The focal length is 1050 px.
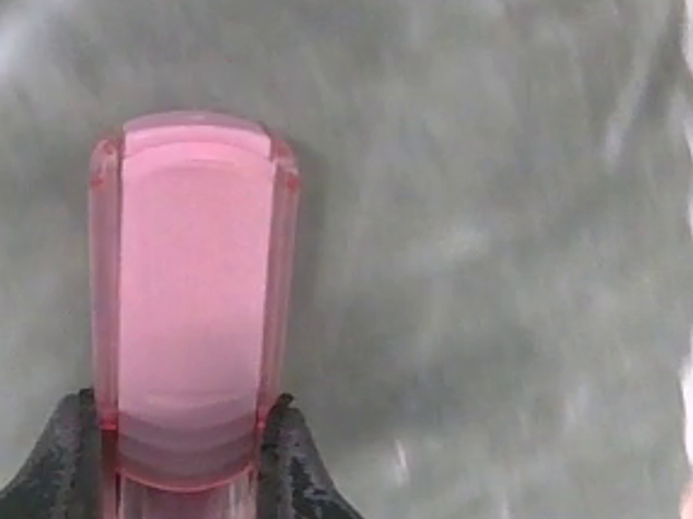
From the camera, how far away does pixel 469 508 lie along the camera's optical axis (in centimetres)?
17.1

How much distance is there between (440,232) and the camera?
15.5cm

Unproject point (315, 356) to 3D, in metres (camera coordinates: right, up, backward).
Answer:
(-0.005, -0.015, -0.156)

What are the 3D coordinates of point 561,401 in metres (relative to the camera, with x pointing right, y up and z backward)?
(0.034, -0.023, -0.169)

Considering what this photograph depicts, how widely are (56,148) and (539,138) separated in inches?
2.69

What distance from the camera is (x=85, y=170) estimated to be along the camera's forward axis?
140 millimetres

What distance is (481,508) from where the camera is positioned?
171 mm

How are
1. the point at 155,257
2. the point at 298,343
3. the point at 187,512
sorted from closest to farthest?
1. the point at 187,512
2. the point at 155,257
3. the point at 298,343

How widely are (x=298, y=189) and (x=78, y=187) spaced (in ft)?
0.099

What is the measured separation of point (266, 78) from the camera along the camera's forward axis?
5.59 inches

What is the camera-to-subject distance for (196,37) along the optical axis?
0.138 meters

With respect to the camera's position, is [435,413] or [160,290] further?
[435,413]

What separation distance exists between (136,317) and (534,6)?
69 millimetres

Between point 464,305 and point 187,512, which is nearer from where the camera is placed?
point 187,512

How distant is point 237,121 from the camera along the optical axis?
0.457 ft

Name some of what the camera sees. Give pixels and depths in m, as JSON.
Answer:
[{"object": "pink translucent tube", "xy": [194, 283], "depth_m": 0.133}]

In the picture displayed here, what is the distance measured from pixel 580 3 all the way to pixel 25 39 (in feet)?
0.249

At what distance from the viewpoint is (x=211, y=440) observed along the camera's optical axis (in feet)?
0.402
